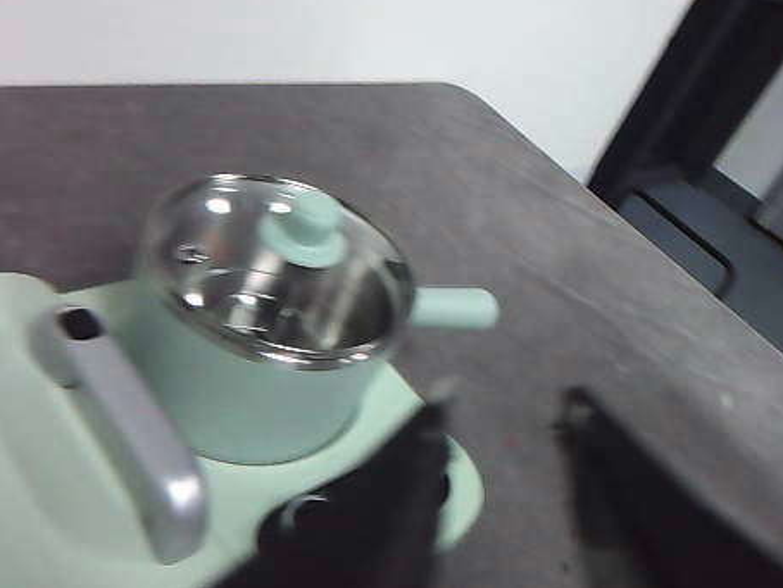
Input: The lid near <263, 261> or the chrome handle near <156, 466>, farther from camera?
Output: The lid is more distant.
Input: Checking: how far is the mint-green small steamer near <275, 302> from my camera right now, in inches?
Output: It's about 17.4 inches away.
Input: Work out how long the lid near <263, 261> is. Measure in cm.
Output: About 15.4 centimeters.
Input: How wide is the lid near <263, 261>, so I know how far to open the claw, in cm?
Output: 10.5 centimeters
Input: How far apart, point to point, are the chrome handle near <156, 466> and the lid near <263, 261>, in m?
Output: Approximately 0.139 meters.
